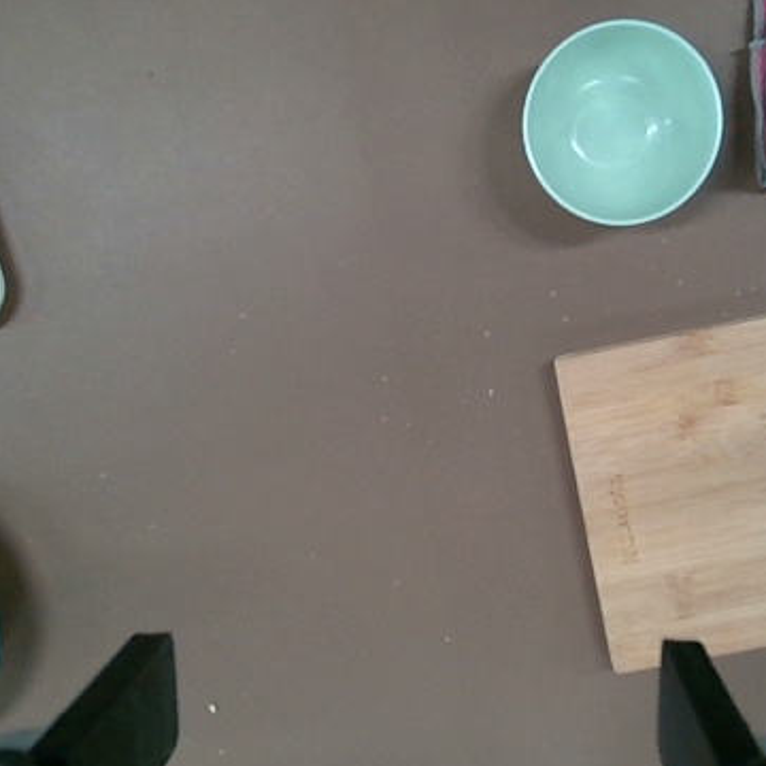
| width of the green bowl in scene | 11.9 cm |
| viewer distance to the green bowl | 52.8 cm |
